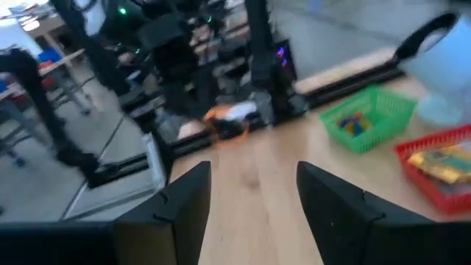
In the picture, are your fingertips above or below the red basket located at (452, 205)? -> The fingertips appear above the red basket located at (452, 205) in the picture.
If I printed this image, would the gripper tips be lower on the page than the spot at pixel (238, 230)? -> No.
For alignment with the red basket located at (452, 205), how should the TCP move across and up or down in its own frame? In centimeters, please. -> It's 27.7 cm to the right and 14.5 cm down.
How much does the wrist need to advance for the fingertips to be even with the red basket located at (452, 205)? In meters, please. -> Roughly 0.164 m ahead of the tips.
